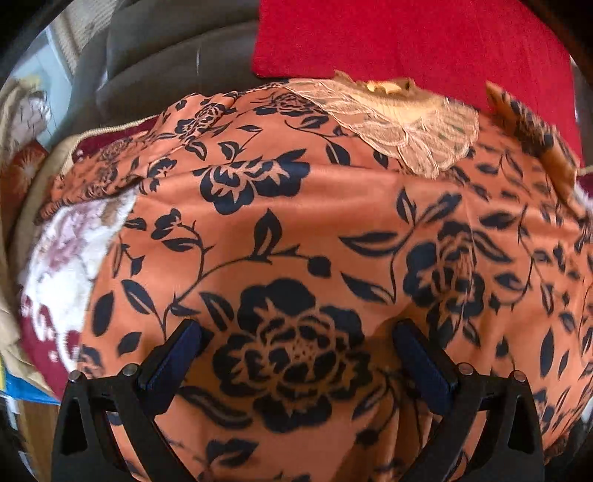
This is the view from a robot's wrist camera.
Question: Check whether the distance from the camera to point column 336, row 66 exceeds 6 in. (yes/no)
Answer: Yes.

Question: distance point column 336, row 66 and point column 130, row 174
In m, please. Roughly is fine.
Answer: 0.32 m.

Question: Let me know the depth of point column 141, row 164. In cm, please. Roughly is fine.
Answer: 18 cm.

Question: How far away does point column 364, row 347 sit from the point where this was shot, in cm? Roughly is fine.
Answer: 10 cm.

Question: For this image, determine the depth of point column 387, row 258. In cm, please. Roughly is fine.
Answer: 11 cm.

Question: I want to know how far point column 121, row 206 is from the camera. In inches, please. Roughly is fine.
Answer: 7 in.

